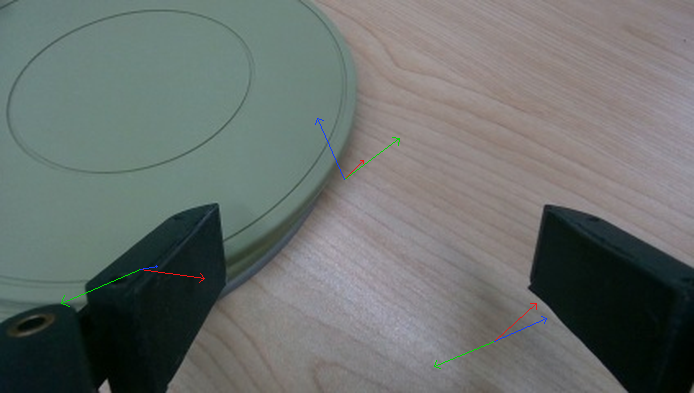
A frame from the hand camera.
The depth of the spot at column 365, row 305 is 11 centimetres.
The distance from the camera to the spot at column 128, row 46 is 13 centimetres.
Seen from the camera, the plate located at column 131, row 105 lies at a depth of 11 centimetres.
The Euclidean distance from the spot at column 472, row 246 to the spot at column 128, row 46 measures 14 centimetres.
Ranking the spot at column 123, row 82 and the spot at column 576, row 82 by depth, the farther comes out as the spot at column 576, row 82.
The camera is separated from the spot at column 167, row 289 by 6 centimetres.
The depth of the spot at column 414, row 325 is 11 centimetres.
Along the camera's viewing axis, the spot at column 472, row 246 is 12 centimetres out.
